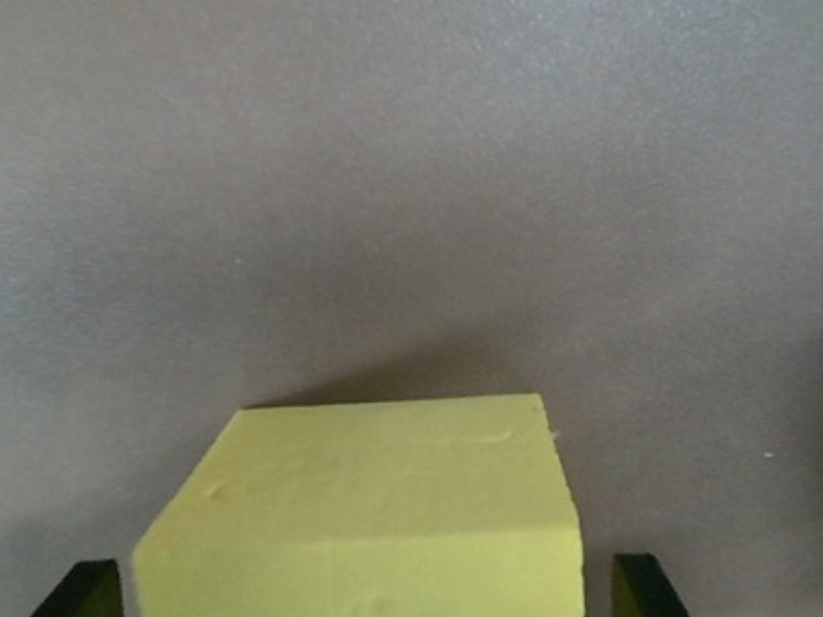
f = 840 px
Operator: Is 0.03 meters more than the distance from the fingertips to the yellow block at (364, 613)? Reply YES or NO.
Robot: NO.
